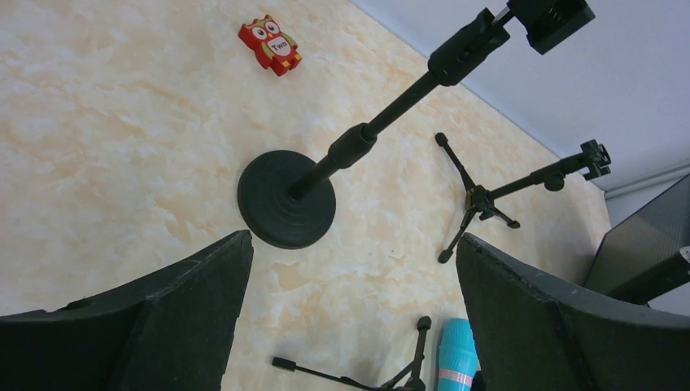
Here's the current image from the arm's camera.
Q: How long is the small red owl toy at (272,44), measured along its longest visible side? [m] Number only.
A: 0.07
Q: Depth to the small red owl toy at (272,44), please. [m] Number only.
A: 0.43
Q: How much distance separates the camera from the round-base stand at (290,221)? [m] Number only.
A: 0.36
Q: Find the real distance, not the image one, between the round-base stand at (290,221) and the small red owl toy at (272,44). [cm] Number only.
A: 22
